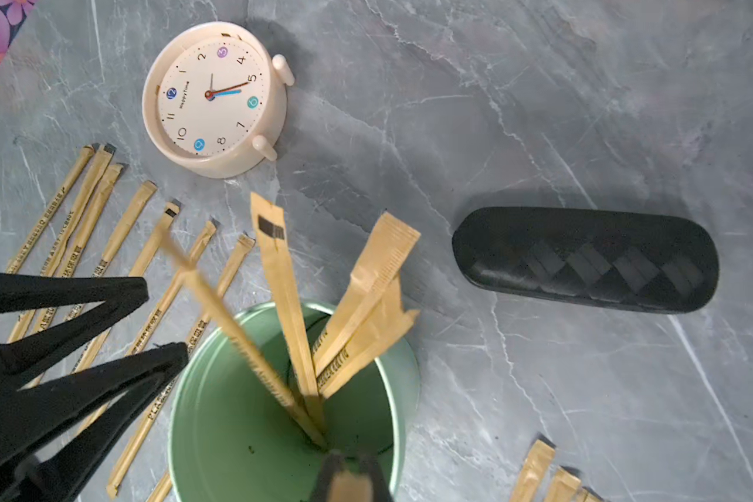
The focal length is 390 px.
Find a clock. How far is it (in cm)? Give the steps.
Location: (213, 93)
Edges: (198, 173), (232, 24)
Size in pixels = √((232 - 198)² + (173 - 24)²) = 153 px
True size ≈ 12.9 cm
Distance from the camera = focal length × true size / size in pixels = 390 × 12.9 / 153 = 32.9 cm
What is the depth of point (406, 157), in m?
0.333
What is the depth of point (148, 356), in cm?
15.3
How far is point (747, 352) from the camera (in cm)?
26.2
